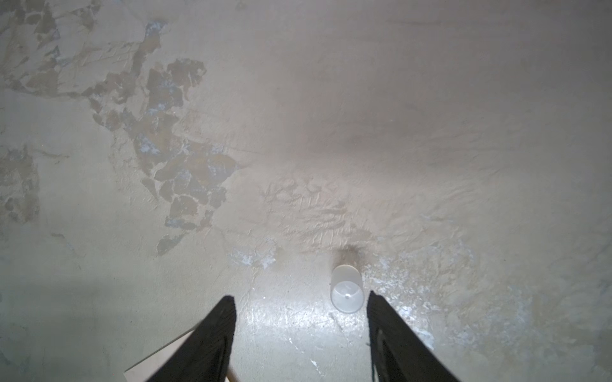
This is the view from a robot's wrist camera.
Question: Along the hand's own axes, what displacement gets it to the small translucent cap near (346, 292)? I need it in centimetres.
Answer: 3.3 to the right, then 4.7 down, then 4.7 forward

